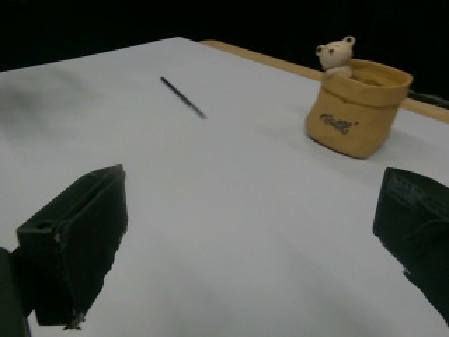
Question: Edge to edge, how wide is the pouch?
Answer: approximately 7.5 cm

Question: Tell me the distance between the camera and the pouch.
Answer: approximately 28.0 cm

